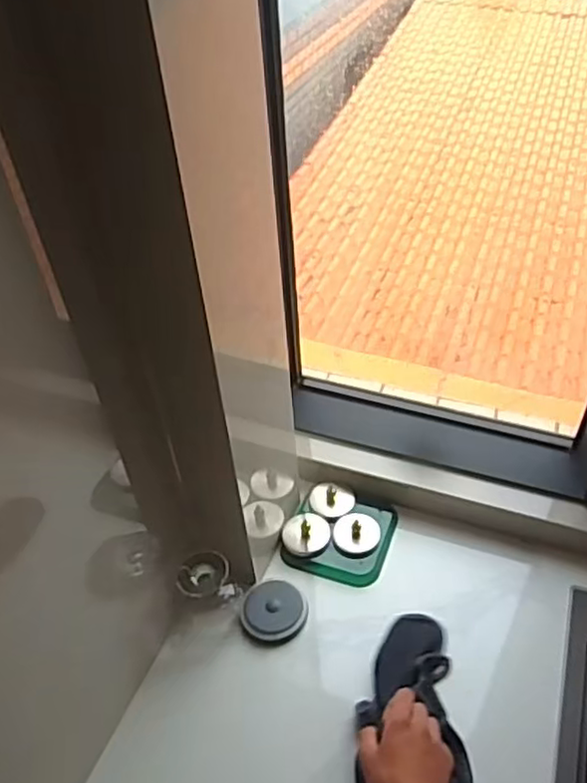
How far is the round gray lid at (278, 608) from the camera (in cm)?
86.8
